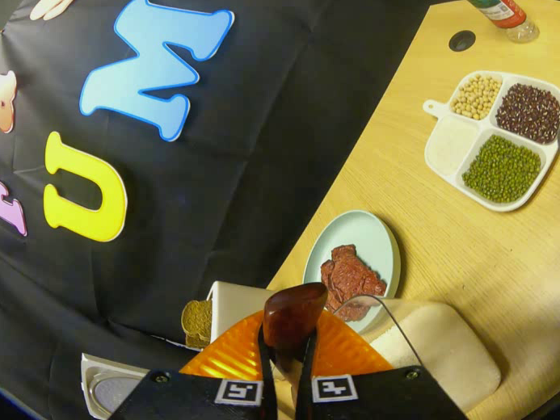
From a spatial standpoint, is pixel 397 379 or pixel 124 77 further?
pixel 124 77

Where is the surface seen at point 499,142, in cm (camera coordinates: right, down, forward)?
(22.1, -7.3, 18.2)

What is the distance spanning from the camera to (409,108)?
354mm

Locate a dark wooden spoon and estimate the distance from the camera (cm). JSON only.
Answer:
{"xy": [295, 313], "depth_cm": 9.6}

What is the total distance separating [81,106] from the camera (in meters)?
0.439

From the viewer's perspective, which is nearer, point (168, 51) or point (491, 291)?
point (491, 291)

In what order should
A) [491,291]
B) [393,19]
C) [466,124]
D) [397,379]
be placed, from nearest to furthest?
[397,379] < [491,291] < [466,124] < [393,19]

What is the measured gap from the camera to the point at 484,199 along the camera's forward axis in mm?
196

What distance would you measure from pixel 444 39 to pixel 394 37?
0.161m

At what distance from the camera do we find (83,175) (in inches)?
20.35

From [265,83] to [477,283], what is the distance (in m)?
0.505

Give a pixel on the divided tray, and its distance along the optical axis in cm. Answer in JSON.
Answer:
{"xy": [436, 110], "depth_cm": 28.0}

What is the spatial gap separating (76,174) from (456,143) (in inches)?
30.96

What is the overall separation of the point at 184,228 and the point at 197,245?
0.202ft

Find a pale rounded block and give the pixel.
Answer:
(448,359)

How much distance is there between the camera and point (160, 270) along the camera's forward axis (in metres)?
0.667

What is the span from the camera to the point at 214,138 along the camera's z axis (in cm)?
51.2

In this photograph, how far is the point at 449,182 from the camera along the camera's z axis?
243 millimetres

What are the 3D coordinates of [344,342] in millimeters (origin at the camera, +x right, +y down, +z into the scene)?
(28, 66, 97)

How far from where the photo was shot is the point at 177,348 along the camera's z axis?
30.61 inches

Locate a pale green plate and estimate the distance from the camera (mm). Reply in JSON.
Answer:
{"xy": [367, 229], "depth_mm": 360}
